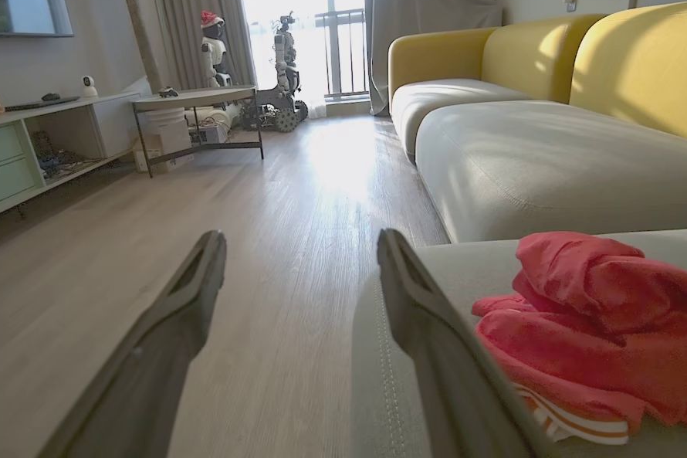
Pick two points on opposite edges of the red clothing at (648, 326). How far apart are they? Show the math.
True size ≈ 9.5 cm
Endpoints: (608, 420), (675, 267)
Size in pixels = √((675 - 608)² + (420 - 267)²) = 167 px
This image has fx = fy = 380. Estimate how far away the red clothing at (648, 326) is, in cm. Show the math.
Distance from the camera = focal length · true size / size in pixels = 380 · 9.5 / 167 = 21.6 cm
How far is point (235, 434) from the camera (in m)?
0.674
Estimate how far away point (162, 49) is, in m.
3.364
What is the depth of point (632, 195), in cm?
63.4
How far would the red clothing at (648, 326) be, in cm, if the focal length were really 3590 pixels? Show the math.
Distance from the camera = focal length · true size / size in pixels = 3590 · 9.5 / 167 = 204.2 cm
